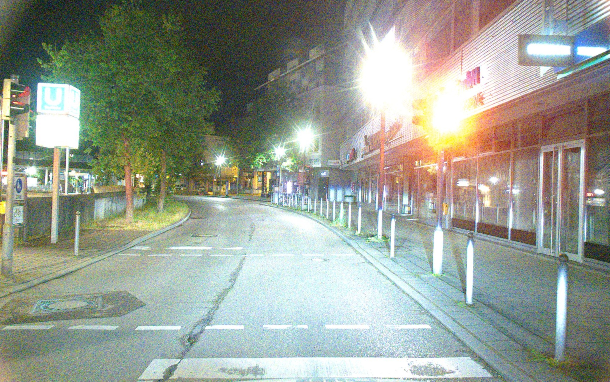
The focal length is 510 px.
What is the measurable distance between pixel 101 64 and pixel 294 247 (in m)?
8.48

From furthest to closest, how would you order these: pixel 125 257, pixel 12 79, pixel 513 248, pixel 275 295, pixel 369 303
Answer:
pixel 513 248, pixel 125 257, pixel 12 79, pixel 275 295, pixel 369 303

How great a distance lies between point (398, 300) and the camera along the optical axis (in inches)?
281

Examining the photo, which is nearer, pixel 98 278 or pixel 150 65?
pixel 98 278

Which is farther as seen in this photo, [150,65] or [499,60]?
[150,65]

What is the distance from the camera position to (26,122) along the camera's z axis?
877 cm

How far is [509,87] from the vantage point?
1105 cm

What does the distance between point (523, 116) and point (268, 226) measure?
10.6m

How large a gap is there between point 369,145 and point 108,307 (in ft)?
73.7

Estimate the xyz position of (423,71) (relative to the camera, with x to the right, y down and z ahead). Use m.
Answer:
(4.23, -4.14, 19.20)

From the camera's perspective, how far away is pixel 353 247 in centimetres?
1340

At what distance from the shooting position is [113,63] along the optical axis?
50.9 ft

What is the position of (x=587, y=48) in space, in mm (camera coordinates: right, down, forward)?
(4252, -2028, 7869)

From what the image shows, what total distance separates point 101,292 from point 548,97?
928 cm

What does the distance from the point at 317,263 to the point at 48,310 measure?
5402mm

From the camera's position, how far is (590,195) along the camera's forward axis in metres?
10.5

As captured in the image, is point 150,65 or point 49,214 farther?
point 150,65

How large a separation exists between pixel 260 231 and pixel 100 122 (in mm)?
6340

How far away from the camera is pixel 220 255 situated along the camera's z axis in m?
11.7

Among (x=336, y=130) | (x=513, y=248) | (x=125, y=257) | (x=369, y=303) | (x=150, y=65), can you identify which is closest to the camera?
(x=369, y=303)

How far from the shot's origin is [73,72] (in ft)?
51.9

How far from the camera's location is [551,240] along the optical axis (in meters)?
11.9

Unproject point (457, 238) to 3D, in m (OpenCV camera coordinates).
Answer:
(4.33, 1.43, 15.09)
